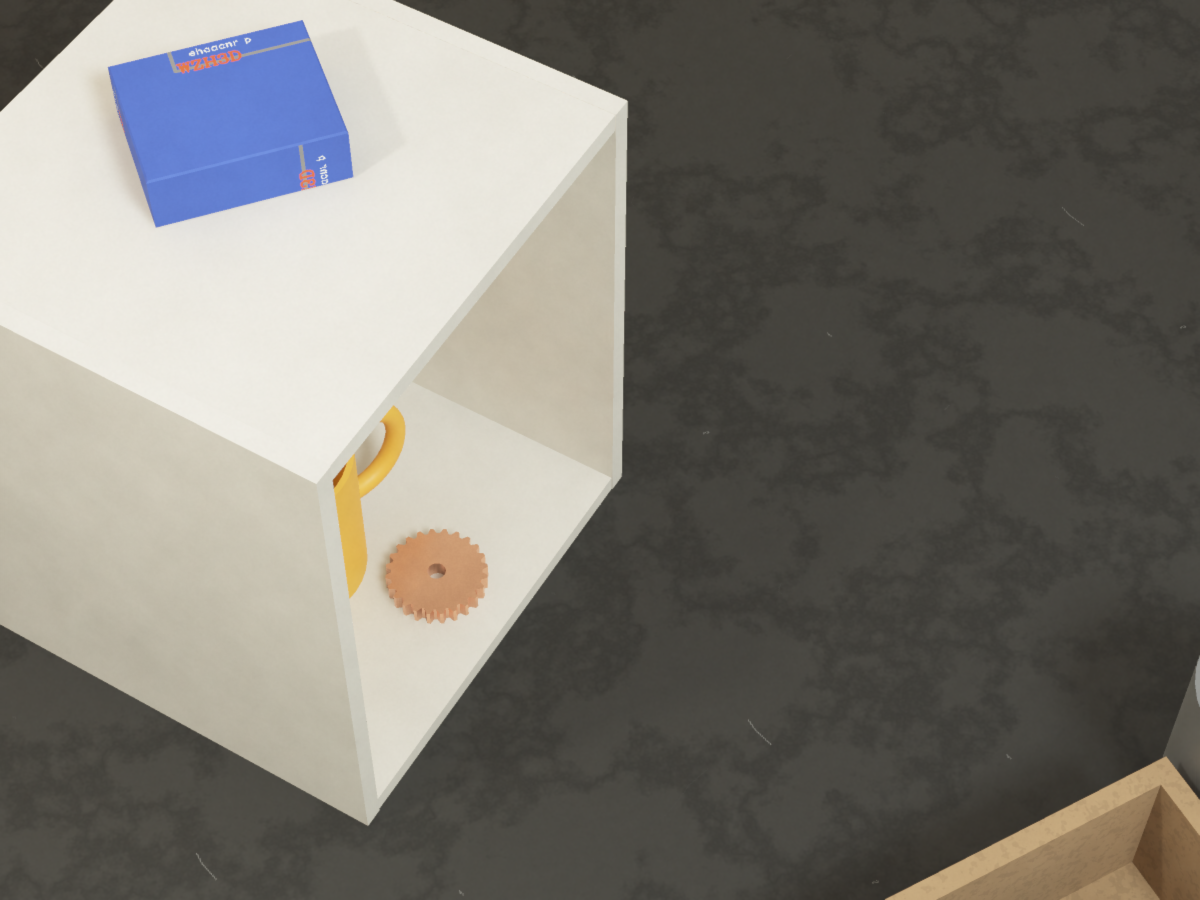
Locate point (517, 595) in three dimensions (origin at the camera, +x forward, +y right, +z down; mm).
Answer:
(1222, -40, 70)

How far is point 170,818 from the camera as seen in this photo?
1160mm

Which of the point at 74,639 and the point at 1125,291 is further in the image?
the point at 1125,291

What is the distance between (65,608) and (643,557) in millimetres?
281

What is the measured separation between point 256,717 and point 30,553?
12.6cm

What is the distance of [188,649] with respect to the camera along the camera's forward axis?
1.12 metres

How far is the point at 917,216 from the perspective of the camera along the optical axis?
138.0 centimetres

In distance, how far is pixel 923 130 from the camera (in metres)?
1.42

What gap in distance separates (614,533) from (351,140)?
29.1 centimetres

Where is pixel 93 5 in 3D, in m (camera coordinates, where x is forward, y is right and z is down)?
(1.476, -0.296, -0.260)

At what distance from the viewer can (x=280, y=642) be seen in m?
1.06

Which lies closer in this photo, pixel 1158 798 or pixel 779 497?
pixel 1158 798

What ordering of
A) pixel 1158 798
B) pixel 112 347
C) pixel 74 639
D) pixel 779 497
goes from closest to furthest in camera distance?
pixel 112 347, pixel 1158 798, pixel 74 639, pixel 779 497

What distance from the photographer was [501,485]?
1.26 metres

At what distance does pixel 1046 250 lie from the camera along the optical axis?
136.6cm

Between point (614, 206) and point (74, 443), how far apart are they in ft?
0.83

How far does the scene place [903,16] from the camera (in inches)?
57.97
